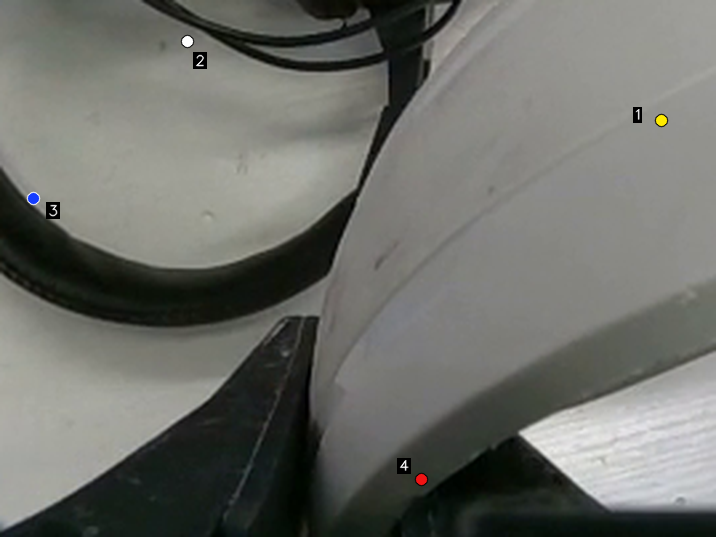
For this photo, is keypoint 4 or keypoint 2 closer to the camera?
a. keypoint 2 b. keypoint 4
b
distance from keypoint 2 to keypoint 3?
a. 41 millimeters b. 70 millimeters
b
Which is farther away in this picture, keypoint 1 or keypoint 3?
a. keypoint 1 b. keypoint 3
b
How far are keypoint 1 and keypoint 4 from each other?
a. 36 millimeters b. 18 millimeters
a
